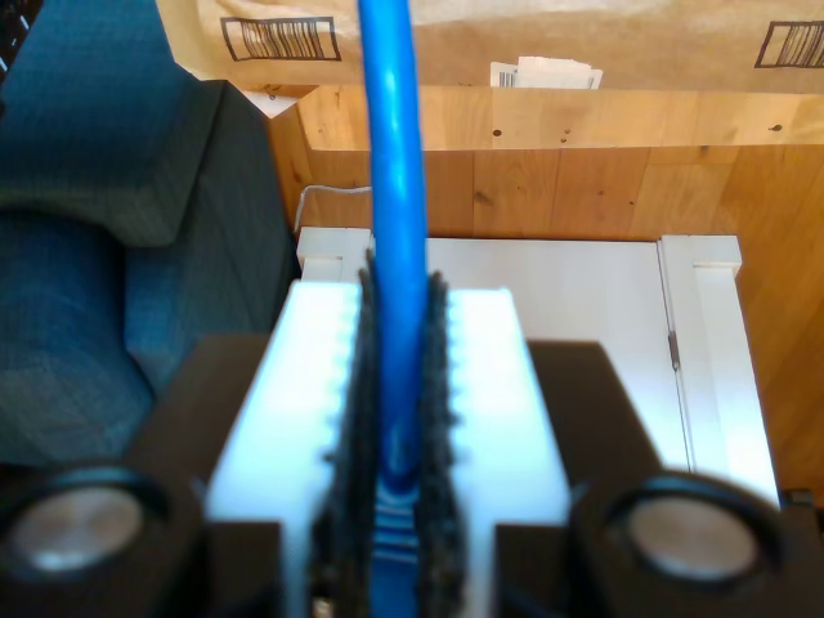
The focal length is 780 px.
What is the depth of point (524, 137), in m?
0.748
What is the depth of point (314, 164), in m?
1.849
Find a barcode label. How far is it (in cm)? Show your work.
Position in the image: (290, 37)
Endpoints: (224, 39), (335, 39)
Size in pixels = 335 − 224 = 111 px
True size ≈ 7.7 cm
Distance from the camera = focal length × true size ÷ size in pixels = 780 × 7.7 ÷ 111 = 54.1 cm
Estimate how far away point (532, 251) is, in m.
2.035
